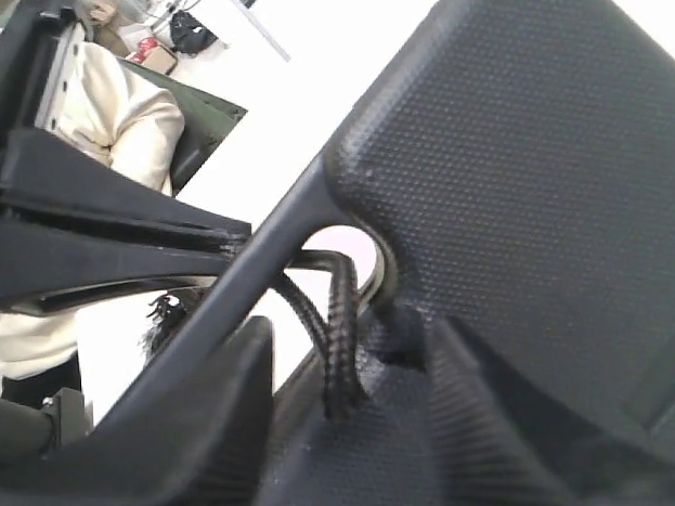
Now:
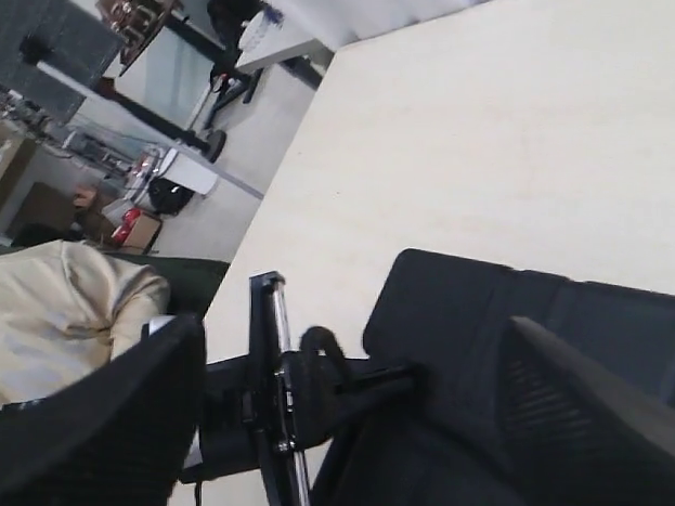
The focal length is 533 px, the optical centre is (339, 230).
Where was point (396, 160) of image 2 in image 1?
hidden
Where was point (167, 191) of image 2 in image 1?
[189, 29]
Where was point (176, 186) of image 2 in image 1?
[199, 27]
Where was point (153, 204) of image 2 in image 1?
[172, 38]
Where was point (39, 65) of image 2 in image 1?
out of view
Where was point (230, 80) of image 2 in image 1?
out of view
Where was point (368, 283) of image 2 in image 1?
hidden
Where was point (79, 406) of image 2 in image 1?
on the gripper
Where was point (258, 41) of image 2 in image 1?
out of view
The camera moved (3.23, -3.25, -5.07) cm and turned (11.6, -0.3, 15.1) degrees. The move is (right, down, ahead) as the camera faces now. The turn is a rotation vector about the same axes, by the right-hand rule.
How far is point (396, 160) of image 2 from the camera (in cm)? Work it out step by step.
Same point in image 1: hidden, so can't triangulate
Estimated depth ≈ 56.3 cm
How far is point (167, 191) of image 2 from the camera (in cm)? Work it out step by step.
Same point in image 1: (189, 29)
Lens distortion: small
Corrected for the turn = (189, 29) rotated by (-11.6, 0.3, -15.1) degrees = (167, 187)
Disparity in y = 187 - 191 = -4 px, too small to triangulate
Estimated depth ≈ 367.3 cm
